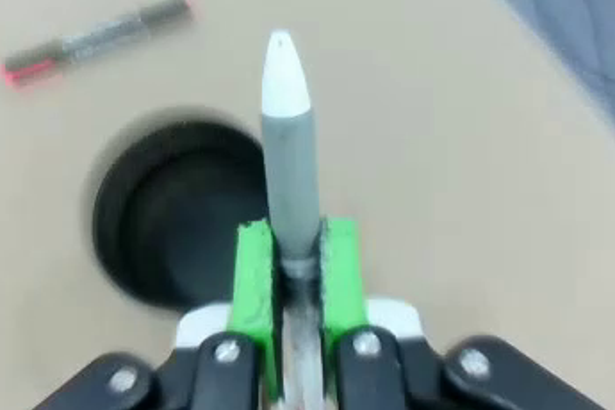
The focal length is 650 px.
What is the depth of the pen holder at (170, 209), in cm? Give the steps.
Real span ~ 8.1 cm
Edge pixels: (136, 299), (219, 121)
Apparent span = sqrt((219 - 136)**2 + (299 - 121)**2) = 196 px
Depth = focal length * real span / apparent span = 650 * 8.1 / 196 = 26.9 cm
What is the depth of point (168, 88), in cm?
38.3
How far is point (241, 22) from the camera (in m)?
0.39
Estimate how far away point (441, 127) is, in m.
0.36
